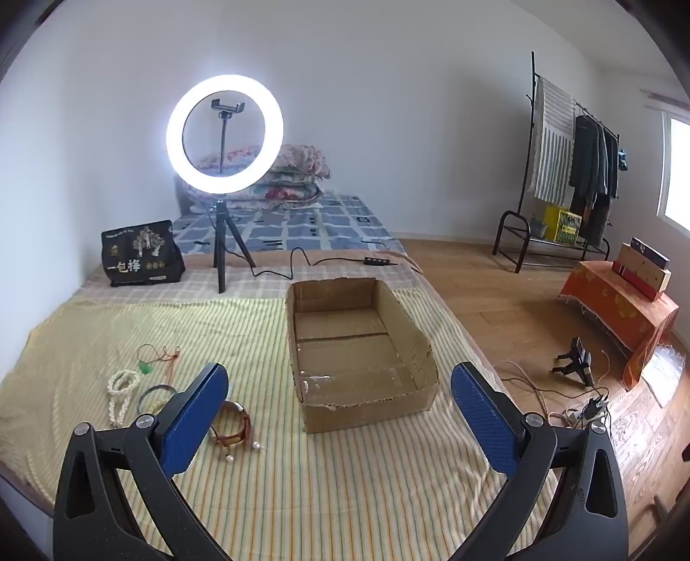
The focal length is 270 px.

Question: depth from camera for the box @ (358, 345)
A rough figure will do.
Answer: Approximately 41 centimeters.

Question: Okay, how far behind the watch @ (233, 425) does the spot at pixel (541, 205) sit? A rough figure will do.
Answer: Approximately 134 centimeters.

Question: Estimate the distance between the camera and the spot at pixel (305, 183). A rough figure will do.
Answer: Approximately 122 centimeters.

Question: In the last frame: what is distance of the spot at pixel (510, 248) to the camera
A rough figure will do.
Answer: Approximately 191 centimeters.

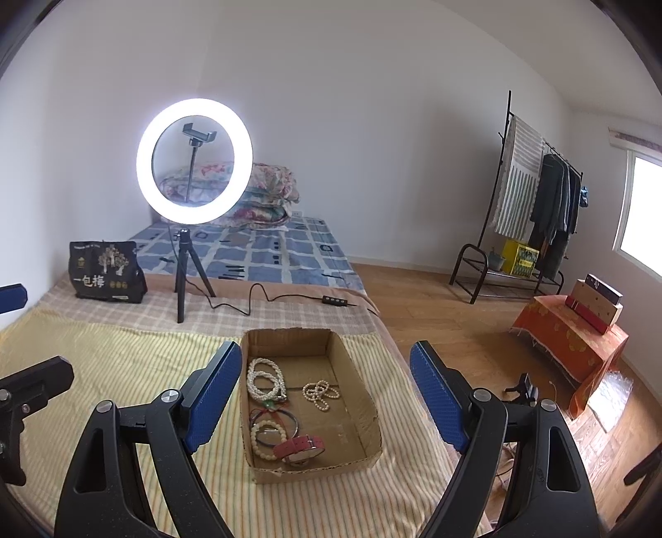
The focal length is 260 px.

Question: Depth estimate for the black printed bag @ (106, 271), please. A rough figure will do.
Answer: Approximately 45 centimeters.

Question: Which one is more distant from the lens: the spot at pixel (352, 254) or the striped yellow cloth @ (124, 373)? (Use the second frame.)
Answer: The spot at pixel (352, 254).

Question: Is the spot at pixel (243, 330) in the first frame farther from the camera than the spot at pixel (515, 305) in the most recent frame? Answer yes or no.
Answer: No.

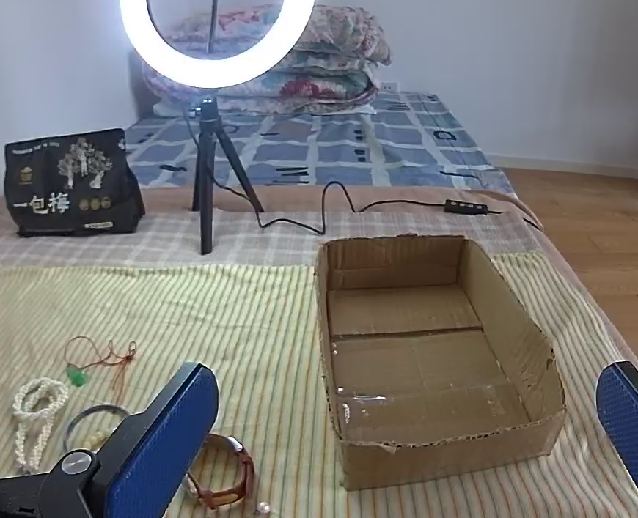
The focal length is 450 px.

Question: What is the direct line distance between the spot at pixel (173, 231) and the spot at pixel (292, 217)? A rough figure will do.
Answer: Approximately 18 centimeters.

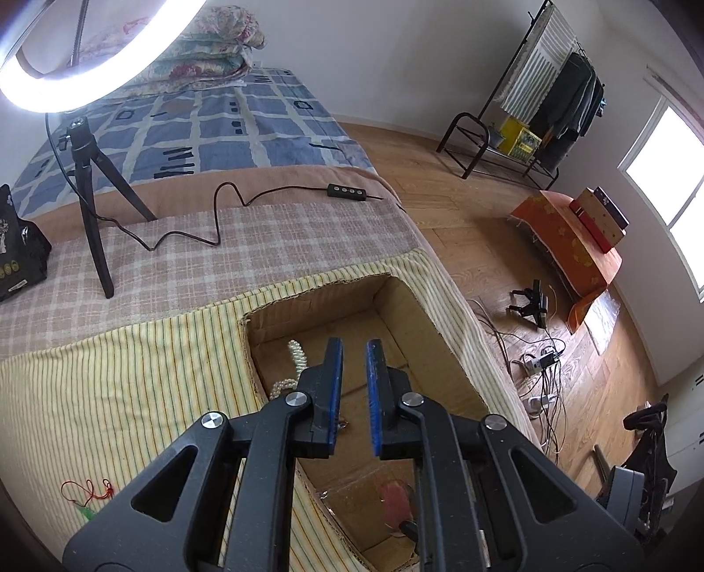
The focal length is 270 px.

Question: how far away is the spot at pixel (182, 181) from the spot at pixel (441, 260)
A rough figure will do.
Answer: Approximately 87 centimeters.

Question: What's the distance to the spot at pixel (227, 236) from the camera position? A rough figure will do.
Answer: Approximately 33 centimeters.

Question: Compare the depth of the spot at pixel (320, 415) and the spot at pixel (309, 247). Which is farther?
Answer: The spot at pixel (309, 247).

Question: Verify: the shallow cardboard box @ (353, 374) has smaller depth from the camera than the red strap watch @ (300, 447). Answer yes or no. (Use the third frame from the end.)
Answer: No.

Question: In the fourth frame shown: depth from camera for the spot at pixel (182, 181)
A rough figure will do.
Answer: Approximately 36 centimeters.

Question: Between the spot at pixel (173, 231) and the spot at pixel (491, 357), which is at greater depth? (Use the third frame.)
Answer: The spot at pixel (173, 231).

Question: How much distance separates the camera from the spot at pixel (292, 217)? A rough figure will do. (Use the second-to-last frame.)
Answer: Approximately 67 centimeters.

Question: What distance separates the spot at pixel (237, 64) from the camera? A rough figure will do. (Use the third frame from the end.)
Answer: Approximately 118 centimeters.

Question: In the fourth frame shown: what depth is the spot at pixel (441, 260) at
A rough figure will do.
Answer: Approximately 97 centimeters.

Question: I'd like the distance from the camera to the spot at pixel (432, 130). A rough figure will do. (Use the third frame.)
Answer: Approximately 119 centimeters.

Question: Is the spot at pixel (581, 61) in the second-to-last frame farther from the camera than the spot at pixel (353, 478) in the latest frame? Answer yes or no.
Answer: Yes.

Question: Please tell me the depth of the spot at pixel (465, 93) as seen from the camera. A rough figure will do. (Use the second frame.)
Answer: Approximately 141 centimeters.

